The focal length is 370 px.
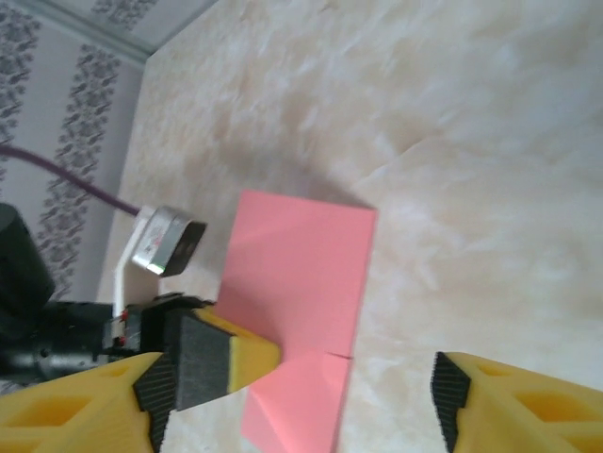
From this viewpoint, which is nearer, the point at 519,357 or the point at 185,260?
the point at 519,357

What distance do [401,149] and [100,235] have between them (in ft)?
2.145

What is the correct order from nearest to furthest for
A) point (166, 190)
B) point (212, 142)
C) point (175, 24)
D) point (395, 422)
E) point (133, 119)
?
point (395, 422) < point (212, 142) < point (166, 190) < point (175, 24) < point (133, 119)

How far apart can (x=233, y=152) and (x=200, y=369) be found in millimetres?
249

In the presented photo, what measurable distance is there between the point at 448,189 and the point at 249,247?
0.141m

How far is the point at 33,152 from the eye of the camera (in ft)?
2.103

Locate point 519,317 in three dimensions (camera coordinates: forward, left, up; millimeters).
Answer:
(178, -106, -42)

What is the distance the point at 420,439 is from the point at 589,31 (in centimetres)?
22.5

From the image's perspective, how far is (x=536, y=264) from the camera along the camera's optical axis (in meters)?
0.177

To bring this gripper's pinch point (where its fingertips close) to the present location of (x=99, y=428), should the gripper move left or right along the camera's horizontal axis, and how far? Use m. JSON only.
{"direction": "left", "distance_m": 0.035}

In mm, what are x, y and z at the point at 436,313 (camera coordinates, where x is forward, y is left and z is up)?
(209, -76, -47)

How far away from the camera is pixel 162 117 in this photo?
1.943ft

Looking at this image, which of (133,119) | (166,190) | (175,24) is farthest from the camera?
(133,119)

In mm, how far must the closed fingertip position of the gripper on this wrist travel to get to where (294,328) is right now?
164

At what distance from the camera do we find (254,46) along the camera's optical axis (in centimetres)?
41.5

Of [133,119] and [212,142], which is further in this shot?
[133,119]

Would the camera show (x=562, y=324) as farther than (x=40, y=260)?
No

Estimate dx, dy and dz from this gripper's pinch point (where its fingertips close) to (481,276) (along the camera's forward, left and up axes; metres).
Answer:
(0.101, -0.095, 0.011)

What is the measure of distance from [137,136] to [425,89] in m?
0.581

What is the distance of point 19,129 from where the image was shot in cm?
62.8

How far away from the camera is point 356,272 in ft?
0.815

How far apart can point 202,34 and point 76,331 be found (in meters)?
0.460

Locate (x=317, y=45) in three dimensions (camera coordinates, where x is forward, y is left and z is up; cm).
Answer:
(33.1, -1.5, 16.5)

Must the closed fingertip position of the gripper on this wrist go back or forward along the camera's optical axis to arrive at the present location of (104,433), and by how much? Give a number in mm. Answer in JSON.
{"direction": "back", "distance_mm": 29}

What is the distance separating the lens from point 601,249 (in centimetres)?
16.0

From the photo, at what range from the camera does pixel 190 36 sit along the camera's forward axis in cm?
56.6

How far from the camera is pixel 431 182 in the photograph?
8.90 inches
